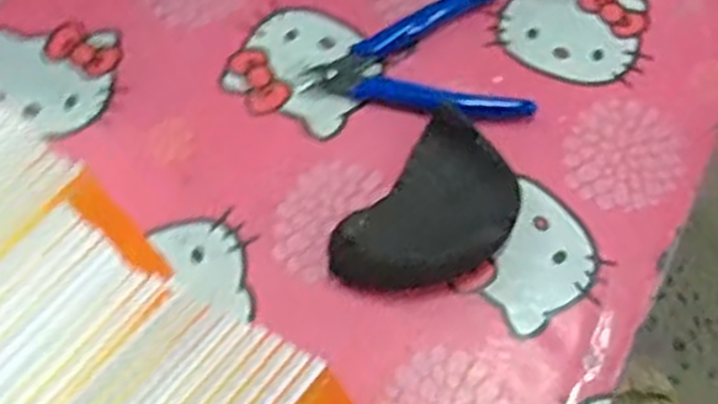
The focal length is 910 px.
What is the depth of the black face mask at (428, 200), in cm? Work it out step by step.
Opposite edges: (479, 130), (345, 287)
True span ≈ 10.2 cm
Apparent span = √((479 - 345)² + (287 - 130)²) = 206 px
Distance from the camera = focal length × true span / apparent span = 910 × 10.2 / 206 = 45.1 cm
